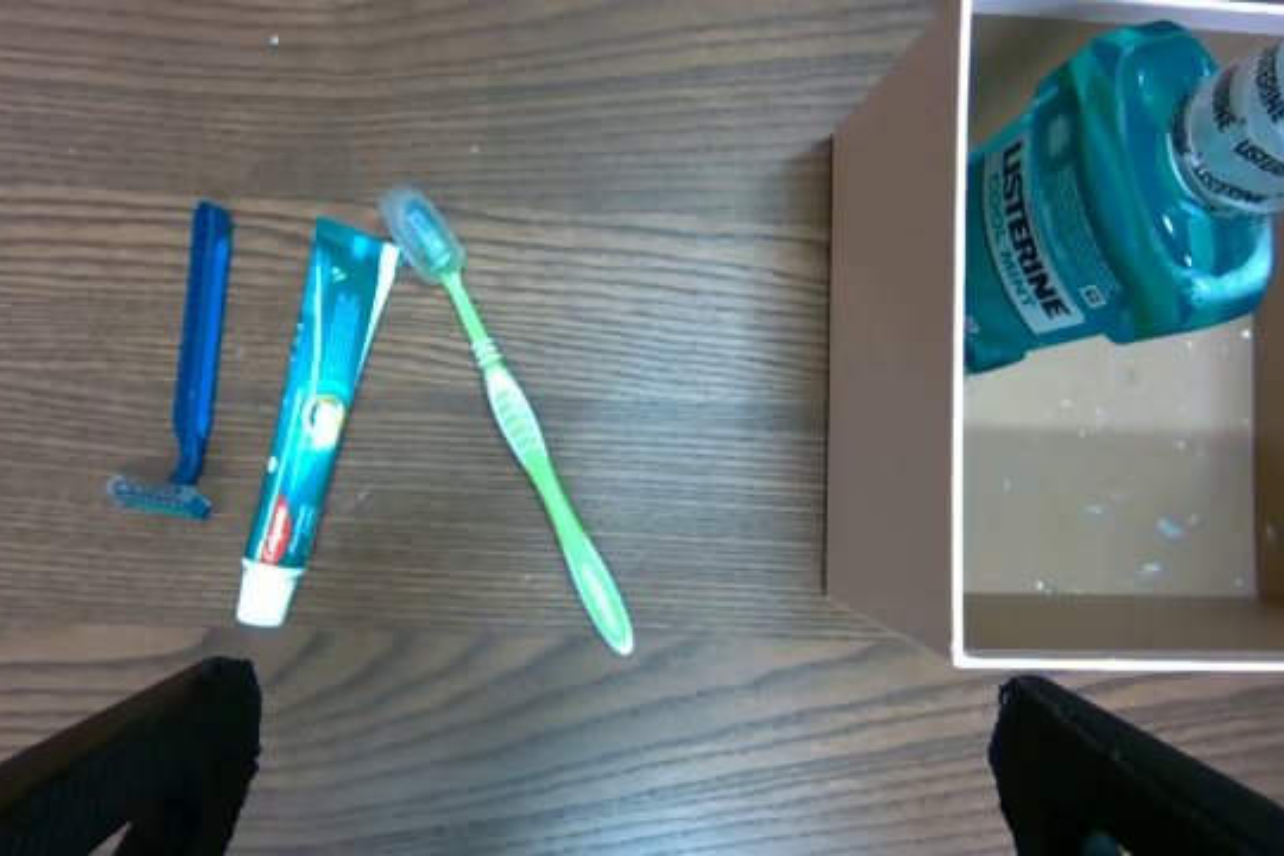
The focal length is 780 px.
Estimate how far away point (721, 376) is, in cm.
30.2
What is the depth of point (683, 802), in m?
0.29
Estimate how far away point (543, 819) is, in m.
0.29
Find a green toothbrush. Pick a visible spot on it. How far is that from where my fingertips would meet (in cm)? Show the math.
Where the fingertips would meet: at (615, 704), depth ≈ 9.5 cm
Green toothbrush: at (426, 241), depth ≈ 27.6 cm
Forward = object depth - fingertip depth = 27.6 - 9.5 = 18.1 cm
Right of the fingertips ≈ -6.9 cm
Down from the fingertips ≈ -10.2 cm
Distance = √(forward² + right² + down²) = √(18.1² + (-6.9)² + (-10.2)²) = 21.9 cm
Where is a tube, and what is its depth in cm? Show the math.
Pixel: (353, 260)
Edge pixels: (273, 627), (358, 234)
Apparent size = √((358 - 273)² + (627 - 234)²) = 402 px
Actual size ≈ 14.3 cm
Depth = focal length · actual size / apparent size = 780 · 14.3 / 402 = 27.7 cm
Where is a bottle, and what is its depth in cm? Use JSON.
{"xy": [1161, 150], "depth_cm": 17.7}
